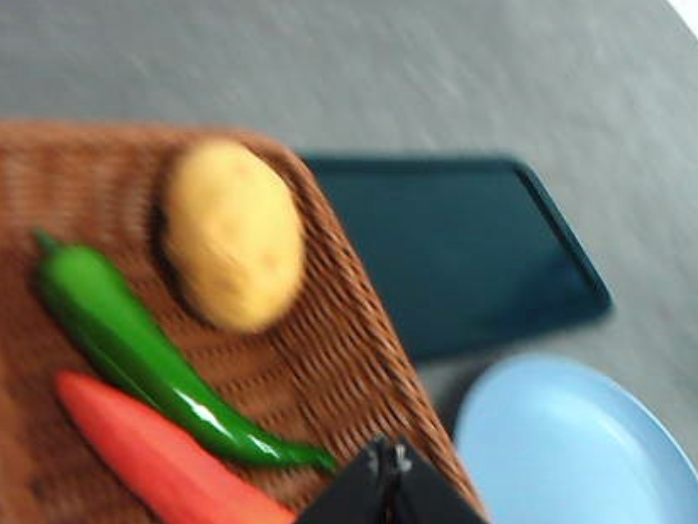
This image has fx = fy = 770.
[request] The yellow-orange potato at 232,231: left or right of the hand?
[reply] left
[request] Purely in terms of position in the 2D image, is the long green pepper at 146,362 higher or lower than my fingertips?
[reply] higher
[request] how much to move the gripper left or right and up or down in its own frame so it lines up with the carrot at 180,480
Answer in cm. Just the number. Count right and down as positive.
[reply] (-8.2, 9.8)
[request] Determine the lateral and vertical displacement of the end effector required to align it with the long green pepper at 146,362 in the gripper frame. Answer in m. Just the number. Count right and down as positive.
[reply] (-0.104, 0.066)
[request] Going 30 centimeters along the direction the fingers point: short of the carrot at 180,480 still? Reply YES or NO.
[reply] NO
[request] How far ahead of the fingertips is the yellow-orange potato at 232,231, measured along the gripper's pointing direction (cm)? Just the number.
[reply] 22.7
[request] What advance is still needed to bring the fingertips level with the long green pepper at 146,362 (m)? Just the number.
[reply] 0.188
